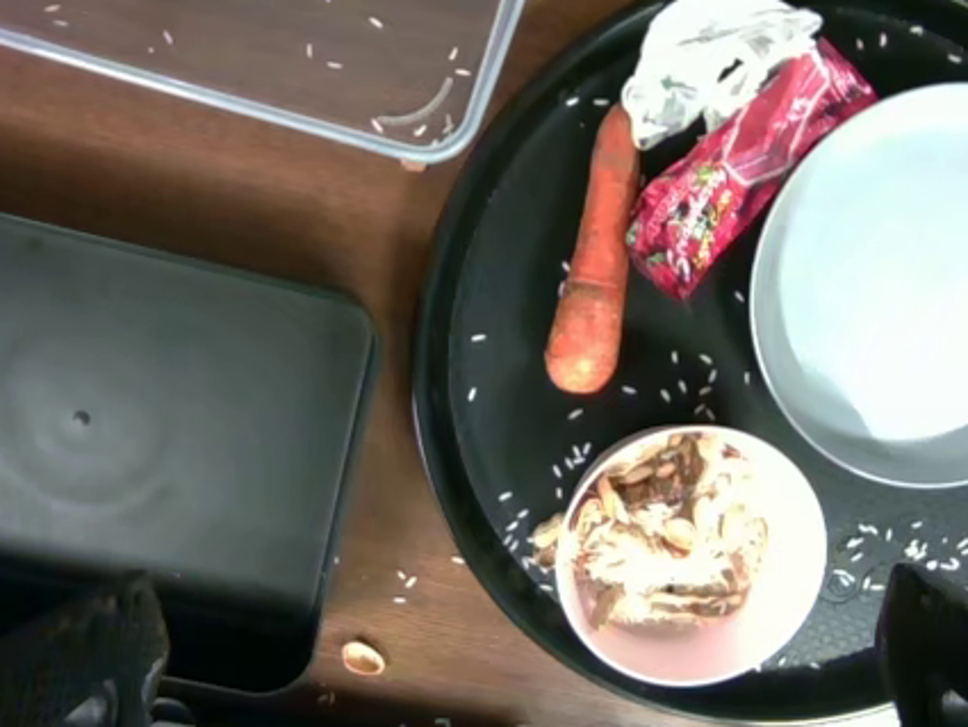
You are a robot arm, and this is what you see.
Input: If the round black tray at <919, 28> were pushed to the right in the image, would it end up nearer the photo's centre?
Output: no
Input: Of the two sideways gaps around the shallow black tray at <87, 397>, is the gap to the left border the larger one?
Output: no
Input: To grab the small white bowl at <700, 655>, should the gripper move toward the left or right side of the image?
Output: right
